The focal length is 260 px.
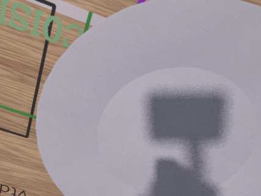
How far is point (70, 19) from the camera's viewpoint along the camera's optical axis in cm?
20.4

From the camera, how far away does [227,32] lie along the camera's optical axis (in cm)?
19.3

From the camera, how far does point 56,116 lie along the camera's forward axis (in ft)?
0.74

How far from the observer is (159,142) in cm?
24.8

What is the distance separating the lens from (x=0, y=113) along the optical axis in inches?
9.59

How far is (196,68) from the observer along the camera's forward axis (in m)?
0.21

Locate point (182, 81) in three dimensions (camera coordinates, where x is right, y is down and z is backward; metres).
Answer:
(0.043, -0.013, -0.220)

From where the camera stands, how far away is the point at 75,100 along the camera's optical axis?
0.22 meters

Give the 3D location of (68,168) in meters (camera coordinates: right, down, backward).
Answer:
(-0.062, 0.071, -0.255)

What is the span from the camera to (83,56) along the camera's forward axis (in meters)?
0.20

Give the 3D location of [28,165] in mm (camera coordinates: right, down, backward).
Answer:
(-110, 73, -272)

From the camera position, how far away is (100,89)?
221 mm
